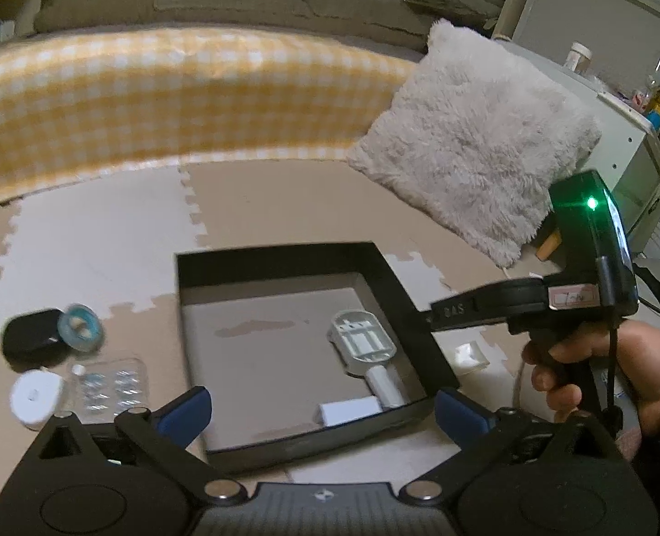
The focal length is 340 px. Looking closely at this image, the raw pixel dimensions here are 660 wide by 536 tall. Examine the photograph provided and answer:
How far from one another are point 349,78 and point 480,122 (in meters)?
0.23

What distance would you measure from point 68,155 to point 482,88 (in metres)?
0.67

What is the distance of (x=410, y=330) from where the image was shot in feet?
0.98

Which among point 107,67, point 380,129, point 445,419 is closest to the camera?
point 445,419

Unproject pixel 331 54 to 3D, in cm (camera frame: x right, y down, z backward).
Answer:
(0.4, -35.6, -48.3)

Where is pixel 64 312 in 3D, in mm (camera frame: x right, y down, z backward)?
(-234, 32, -232)

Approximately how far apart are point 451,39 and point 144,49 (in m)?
0.51

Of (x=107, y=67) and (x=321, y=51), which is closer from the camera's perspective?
(x=107, y=67)

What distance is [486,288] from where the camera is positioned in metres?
0.17

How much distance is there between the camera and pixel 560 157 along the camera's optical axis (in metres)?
0.45

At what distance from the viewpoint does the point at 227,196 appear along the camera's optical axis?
477mm

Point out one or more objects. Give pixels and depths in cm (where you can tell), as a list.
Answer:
- clear tray [111, 388]
- small white block [349, 411]
- black case [31, 337]: 20.9 cm
- mat [96, 232]: 36.1 cm
- white paddle [361, 344]: 31.4 cm
- white disc [33, 396]

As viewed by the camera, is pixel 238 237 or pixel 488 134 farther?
pixel 488 134

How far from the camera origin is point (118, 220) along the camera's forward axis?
386mm

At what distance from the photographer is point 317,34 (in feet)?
4.50

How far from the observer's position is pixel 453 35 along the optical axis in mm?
502

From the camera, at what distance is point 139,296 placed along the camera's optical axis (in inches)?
12.23

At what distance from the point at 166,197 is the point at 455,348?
431mm
